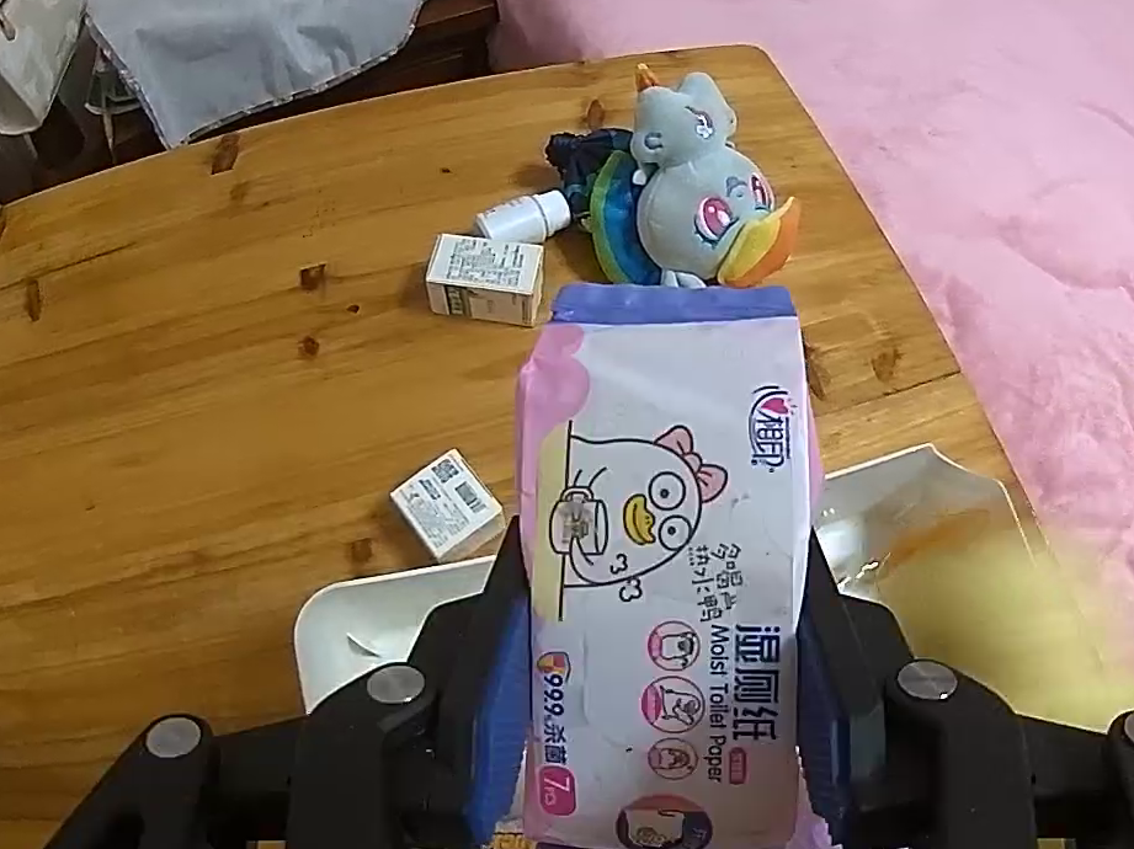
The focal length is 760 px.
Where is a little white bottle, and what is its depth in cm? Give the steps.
Location: (526, 215)
Edge pixels: (477, 229), (570, 212)
Span in pixels = sqrt((570 - 477)**2 + (229 - 212)**2) = 95 px
True span ~ 5.3 cm
Depth = focal length * true span / span in pixels = 760 * 5.3 / 95 = 42.4 cm
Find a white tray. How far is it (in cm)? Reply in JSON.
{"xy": [334, 621], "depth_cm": 29.7}
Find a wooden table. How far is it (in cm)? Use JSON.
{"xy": [160, 322], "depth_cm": 37.5}
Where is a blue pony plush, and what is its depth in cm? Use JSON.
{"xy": [704, 202], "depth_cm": 37.5}
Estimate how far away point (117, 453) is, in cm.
33.5
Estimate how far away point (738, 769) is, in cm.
9.1
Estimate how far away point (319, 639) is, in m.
0.292
